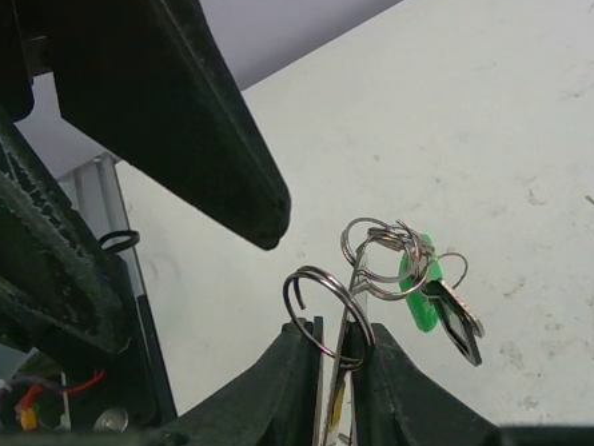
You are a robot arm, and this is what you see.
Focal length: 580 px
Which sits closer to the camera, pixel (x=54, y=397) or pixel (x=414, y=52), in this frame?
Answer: The nearer one is pixel (x=54, y=397).
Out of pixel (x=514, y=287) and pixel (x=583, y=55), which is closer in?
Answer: Should be pixel (x=514, y=287).
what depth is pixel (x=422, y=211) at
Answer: Estimated at 47.0 centimeters.
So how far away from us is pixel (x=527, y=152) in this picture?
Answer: I'd estimate 46.9 centimeters.
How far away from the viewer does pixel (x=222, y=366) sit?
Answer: About 44.6 centimeters from the camera.
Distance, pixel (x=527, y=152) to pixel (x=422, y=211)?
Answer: Around 10.1 centimeters.
